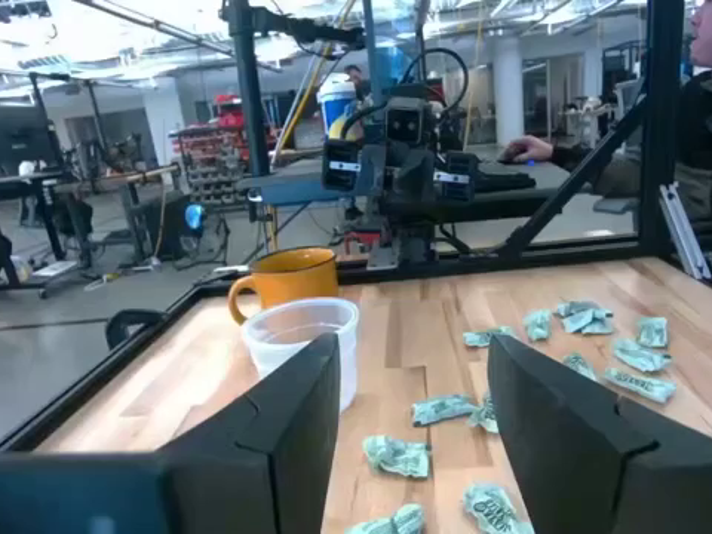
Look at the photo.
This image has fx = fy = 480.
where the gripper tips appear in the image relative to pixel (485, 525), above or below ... above
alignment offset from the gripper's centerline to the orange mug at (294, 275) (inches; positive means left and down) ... (3, 4)
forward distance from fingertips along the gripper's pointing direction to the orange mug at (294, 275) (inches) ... 13
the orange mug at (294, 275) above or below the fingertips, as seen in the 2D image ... above
